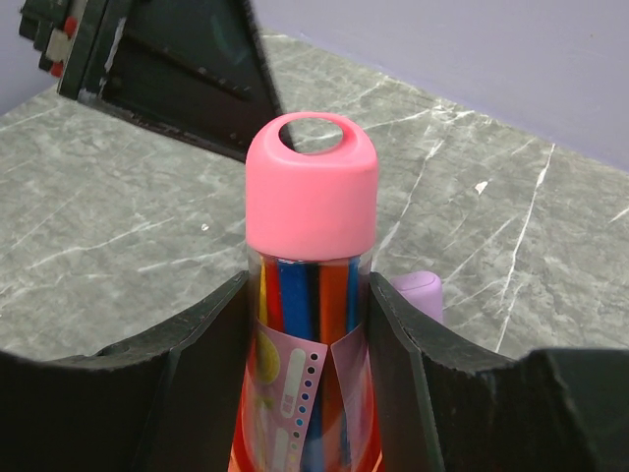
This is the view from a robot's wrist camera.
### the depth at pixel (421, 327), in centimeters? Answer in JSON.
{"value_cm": 9.2}

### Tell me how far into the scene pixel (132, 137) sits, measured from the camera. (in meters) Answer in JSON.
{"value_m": 0.423}

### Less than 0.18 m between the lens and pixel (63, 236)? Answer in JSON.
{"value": false}

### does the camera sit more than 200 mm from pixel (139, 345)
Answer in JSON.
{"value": false}

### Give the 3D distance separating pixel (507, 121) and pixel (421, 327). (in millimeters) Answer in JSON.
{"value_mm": 371}

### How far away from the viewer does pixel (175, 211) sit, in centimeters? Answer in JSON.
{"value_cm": 36.2}

